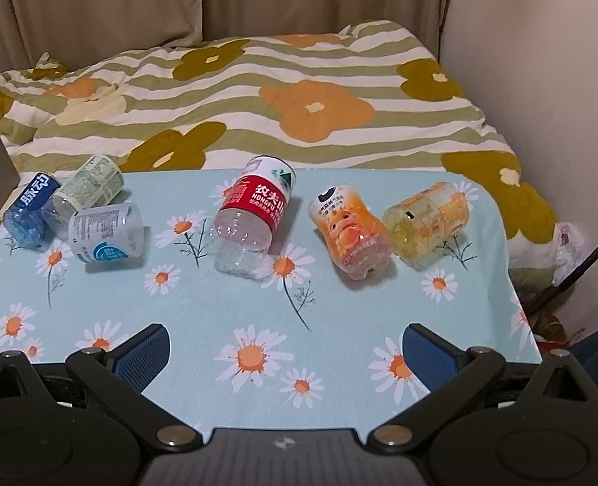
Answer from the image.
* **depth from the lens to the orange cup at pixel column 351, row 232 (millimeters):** 331
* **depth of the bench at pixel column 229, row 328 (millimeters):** 333
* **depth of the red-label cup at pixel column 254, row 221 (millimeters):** 347
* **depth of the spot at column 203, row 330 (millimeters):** 331
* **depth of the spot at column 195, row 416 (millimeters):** 278
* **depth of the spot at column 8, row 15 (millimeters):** 1009
